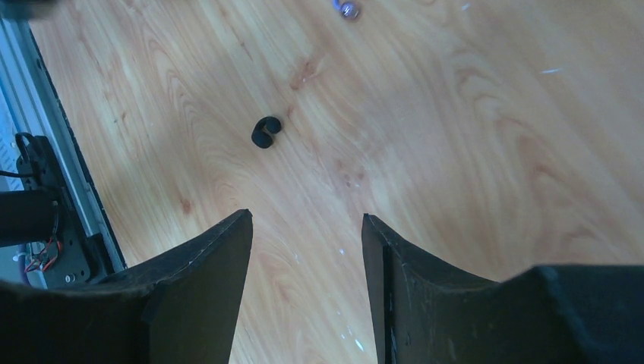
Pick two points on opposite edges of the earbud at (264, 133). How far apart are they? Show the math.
Actual size ≈ 2.7 cm
Edge pixels: (257, 146), (274, 117)
Apparent size = √((274 - 257)² + (146 - 117)²) = 34 px
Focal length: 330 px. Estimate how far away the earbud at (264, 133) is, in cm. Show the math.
Depth = focal length × actual size / apparent size = 330 × 2.7 / 34 = 26.2 cm
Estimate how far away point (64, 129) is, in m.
0.405
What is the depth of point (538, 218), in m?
0.190
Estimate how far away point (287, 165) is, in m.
0.263
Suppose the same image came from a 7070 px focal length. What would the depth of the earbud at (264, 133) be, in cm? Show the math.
Depth = focal length × actual size / apparent size = 7070 × 2.7 / 34 = 561.4 cm
